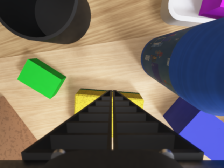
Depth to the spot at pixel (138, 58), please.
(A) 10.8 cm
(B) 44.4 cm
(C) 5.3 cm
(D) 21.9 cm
(D) 21.9 cm
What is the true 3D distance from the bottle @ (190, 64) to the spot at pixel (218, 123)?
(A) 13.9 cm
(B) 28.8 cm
(A) 13.9 cm
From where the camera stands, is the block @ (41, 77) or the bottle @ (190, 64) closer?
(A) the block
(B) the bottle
(B) the bottle
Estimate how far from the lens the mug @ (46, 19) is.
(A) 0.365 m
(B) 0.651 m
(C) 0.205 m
(C) 0.205 m
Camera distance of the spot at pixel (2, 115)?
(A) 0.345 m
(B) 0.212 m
(B) 0.212 m
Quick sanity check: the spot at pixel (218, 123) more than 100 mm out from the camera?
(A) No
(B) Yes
(B) Yes
